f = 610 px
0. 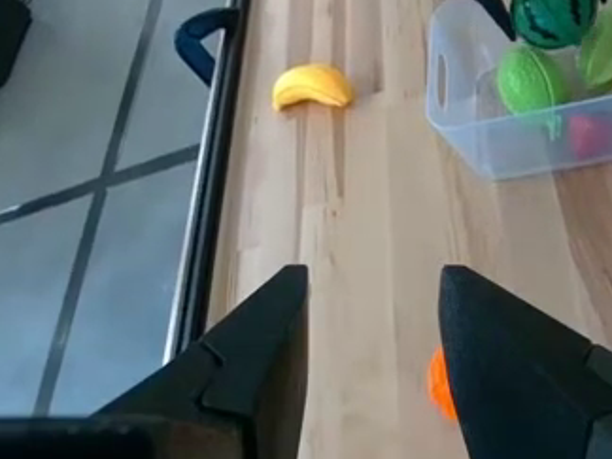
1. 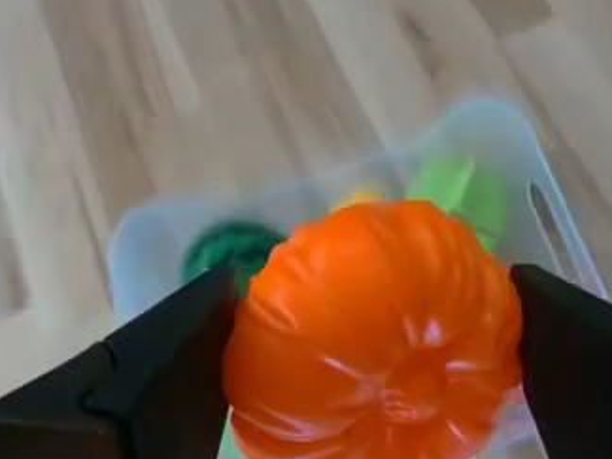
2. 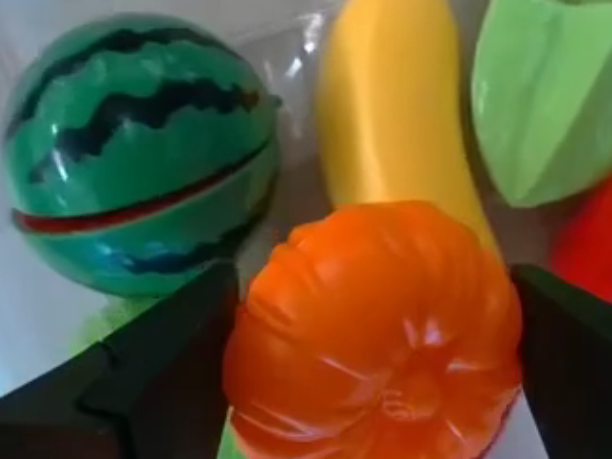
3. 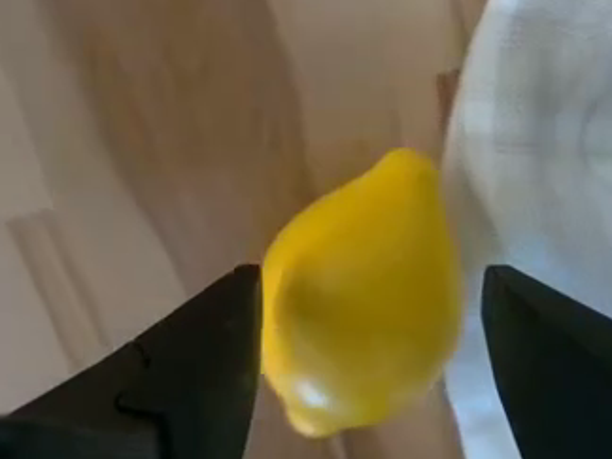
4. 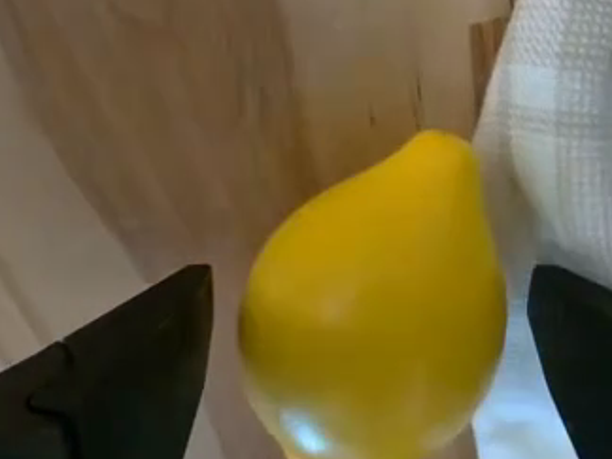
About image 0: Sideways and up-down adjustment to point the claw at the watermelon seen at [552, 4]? right by 147 millimetres; up by 31 millimetres
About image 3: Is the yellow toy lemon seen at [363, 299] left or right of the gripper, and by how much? left by 4 millimetres
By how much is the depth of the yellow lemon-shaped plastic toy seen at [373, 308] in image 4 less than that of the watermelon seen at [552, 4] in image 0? 340 millimetres
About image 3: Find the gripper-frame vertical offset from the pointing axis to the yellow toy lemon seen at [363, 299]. down by 5 millimetres
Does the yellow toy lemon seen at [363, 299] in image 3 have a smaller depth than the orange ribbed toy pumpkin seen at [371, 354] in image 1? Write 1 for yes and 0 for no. 0
